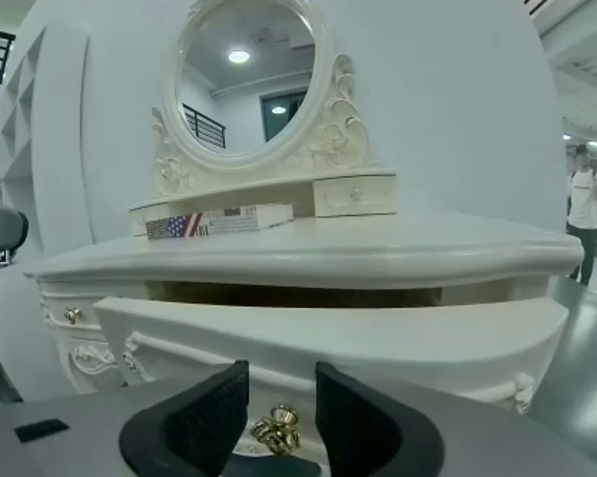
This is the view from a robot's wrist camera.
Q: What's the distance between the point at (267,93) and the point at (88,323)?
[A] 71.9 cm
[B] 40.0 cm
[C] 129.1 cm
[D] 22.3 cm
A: A
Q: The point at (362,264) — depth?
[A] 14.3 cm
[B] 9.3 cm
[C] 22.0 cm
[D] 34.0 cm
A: A
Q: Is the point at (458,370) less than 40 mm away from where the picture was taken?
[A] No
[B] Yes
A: A
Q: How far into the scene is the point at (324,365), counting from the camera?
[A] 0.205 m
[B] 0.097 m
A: B
